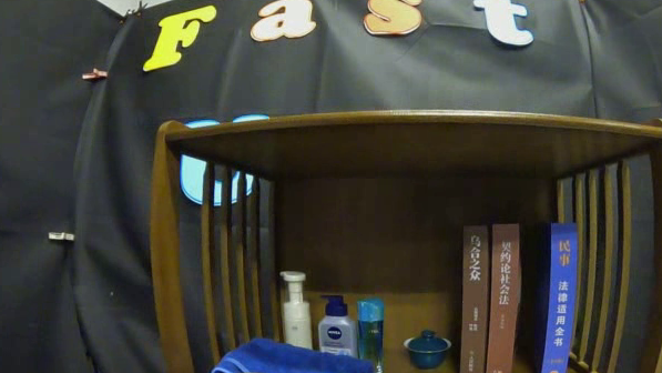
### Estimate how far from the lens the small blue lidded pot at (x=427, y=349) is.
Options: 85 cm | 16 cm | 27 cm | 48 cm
48 cm

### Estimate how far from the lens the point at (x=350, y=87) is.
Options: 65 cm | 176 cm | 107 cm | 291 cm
107 cm

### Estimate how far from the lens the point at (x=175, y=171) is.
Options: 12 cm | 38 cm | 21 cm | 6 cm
38 cm

